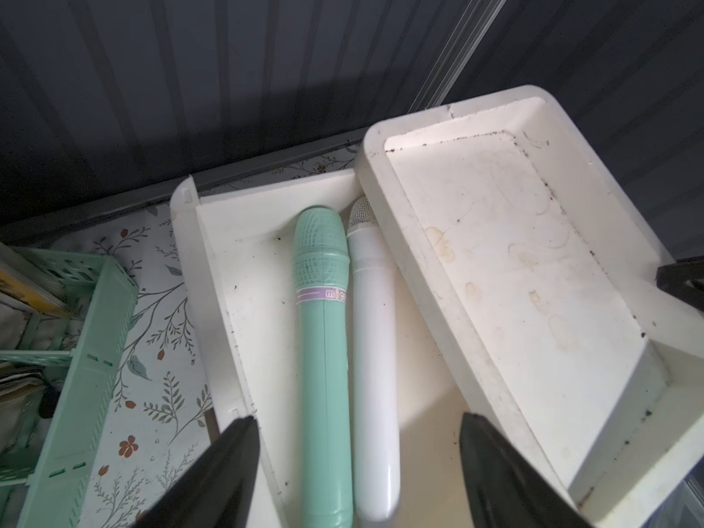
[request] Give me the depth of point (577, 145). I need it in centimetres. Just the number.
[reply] 24.0
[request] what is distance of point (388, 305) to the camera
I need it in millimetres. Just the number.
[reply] 198
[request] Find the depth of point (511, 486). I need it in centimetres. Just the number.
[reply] 6.8
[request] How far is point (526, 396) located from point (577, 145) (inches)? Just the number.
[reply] 7.7
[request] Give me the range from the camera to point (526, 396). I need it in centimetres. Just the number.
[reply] 17.9
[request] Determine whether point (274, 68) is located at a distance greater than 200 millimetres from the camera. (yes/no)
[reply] yes
